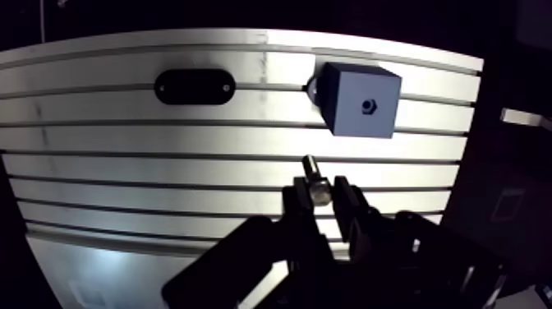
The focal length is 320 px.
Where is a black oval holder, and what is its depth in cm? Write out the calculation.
Pixel: (195, 85)
Endpoints: (195, 68), (195, 104)
Size in pixels = 104 - 68 = 36 px
Physical size: about 4.5 cm
Depth = focal length * physical size / size in pixels = 320 * 4.5 / 36 = 40.0 cm
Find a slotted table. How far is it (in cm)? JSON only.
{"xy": [148, 168], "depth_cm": 43.9}
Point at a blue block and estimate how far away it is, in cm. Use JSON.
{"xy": [362, 103], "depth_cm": 33.3}
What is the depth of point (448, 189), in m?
0.472
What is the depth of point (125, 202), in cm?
46.4
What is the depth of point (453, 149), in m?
0.438
